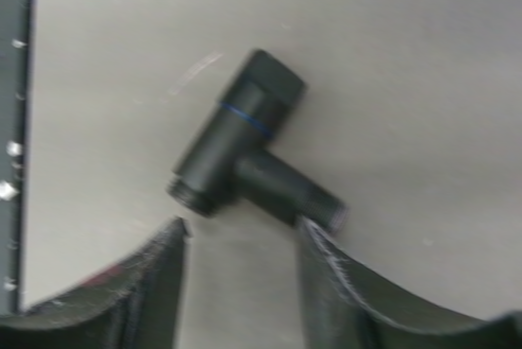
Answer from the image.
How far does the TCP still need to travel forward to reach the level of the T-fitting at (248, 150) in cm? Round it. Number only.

3

